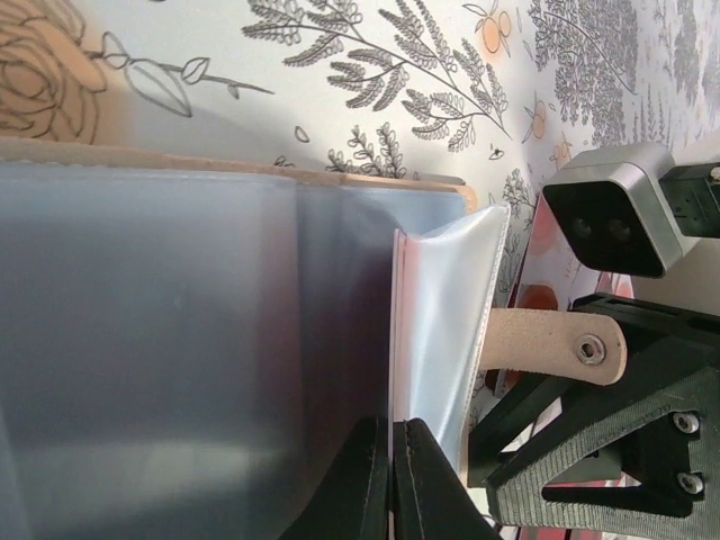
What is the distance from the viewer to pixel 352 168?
11.6 centimetres

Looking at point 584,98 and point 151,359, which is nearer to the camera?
point 151,359

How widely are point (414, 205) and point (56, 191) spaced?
8.6 cm

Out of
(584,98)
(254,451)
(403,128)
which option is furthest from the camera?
(584,98)

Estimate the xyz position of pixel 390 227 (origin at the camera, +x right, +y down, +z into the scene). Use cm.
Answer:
(0.8, -1.1, 12.7)

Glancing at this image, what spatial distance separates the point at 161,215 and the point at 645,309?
0.161 m

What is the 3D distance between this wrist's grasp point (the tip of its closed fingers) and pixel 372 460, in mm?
22

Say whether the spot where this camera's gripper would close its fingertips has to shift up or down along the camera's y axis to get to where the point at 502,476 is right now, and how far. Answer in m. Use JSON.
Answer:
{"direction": "down", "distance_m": 0.028}

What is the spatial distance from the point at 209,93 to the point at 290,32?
2.4 centimetres

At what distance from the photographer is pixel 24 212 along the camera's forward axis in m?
0.066

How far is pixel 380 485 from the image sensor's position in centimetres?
7.0

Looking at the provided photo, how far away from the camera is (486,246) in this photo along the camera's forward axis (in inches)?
5.49

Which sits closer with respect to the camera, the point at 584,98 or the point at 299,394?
the point at 299,394

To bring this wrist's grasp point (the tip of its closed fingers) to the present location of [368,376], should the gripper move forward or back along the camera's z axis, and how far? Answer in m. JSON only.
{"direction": "forward", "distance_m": 0.031}

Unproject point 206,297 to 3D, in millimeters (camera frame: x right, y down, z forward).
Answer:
(-27, 5, 89)

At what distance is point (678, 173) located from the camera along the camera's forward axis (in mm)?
137

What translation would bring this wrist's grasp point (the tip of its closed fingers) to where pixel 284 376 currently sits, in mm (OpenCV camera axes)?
(-23, -12, 10)

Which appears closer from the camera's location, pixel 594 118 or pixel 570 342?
pixel 570 342

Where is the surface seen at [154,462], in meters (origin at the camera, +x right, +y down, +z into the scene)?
(-0.035, 0.033, 0.085)

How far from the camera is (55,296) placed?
0.070m

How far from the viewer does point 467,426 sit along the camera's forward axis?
0.507ft

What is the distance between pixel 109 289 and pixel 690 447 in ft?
0.512

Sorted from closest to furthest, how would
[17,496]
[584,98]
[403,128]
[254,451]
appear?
[17,496] < [254,451] < [403,128] < [584,98]

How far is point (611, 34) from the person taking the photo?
0.806 ft

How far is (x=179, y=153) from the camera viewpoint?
8.5 centimetres

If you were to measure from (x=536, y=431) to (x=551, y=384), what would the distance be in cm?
3.9
